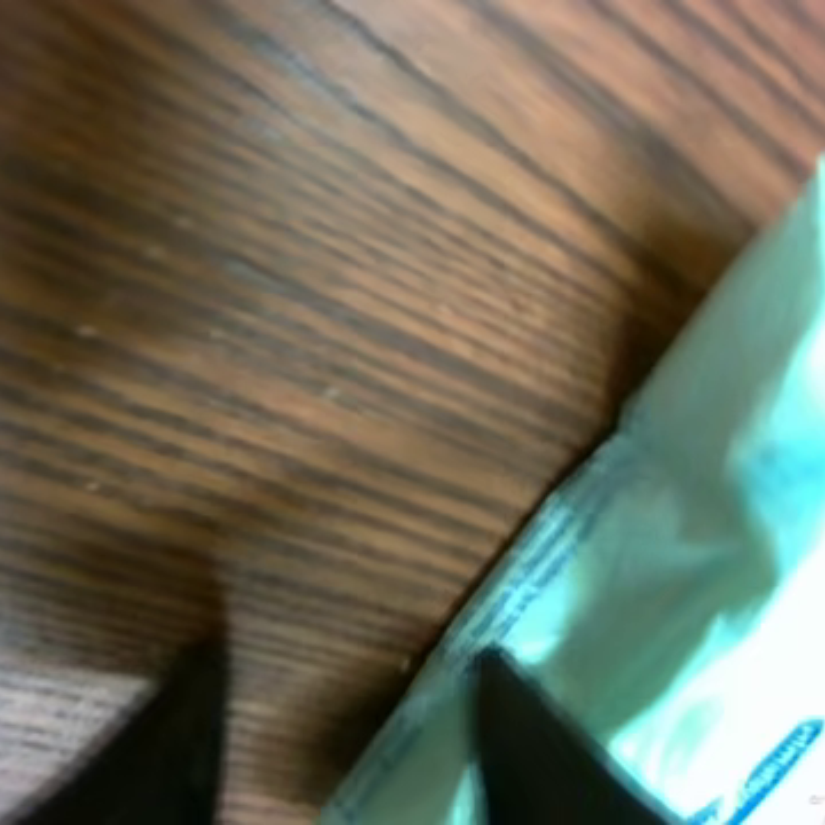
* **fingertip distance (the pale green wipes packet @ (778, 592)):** 5.1 cm
